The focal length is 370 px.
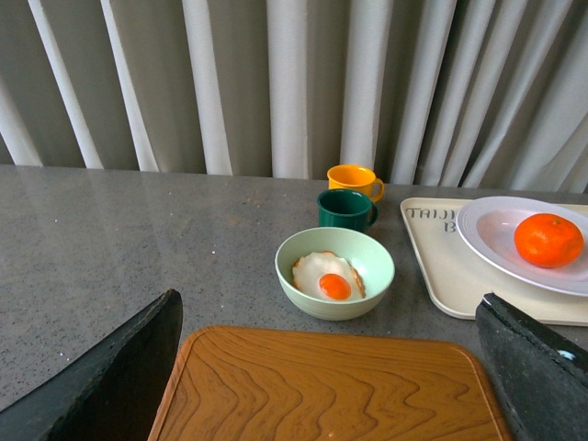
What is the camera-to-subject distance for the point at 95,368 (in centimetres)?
6.8

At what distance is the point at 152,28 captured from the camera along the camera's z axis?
0.583 m

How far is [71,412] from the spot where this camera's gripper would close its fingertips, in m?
0.063

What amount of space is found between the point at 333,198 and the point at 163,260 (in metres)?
0.247

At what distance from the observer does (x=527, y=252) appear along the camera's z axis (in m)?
0.464

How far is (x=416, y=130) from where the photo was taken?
2.067 feet

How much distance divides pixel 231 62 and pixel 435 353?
20.35 inches

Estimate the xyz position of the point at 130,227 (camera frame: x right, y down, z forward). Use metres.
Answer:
(-0.250, 0.003, 0.559)

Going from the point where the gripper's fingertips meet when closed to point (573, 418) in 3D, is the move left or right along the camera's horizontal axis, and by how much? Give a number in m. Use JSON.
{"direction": "right", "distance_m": 0.044}

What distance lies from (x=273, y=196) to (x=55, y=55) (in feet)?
1.385

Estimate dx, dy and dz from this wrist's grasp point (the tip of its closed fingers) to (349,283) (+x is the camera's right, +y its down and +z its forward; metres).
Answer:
(0.056, 0.045, 0.320)

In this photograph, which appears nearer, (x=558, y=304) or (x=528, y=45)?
(x=558, y=304)

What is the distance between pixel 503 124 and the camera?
612 mm

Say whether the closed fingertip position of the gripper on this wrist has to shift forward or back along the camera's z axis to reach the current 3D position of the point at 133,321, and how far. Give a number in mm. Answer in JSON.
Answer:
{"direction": "back", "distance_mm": 19}

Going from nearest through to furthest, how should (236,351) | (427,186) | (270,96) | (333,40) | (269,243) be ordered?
1. (236,351)
2. (269,243)
3. (333,40)
4. (270,96)
5. (427,186)

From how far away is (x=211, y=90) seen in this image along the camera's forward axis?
60.7 cm

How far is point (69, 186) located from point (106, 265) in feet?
0.947

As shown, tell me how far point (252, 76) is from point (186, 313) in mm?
425

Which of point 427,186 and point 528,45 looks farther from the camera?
point 427,186

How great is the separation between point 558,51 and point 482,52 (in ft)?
0.407

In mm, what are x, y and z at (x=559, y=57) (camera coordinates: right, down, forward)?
(413, -261, 565)

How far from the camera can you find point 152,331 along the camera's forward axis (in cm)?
8.1

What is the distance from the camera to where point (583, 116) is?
1.881 feet

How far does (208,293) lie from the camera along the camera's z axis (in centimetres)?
43.3

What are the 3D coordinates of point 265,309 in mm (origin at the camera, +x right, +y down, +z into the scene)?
(-31, 94, 412)

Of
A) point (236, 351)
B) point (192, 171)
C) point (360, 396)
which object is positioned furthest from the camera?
point (192, 171)

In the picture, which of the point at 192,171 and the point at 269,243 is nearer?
the point at 269,243
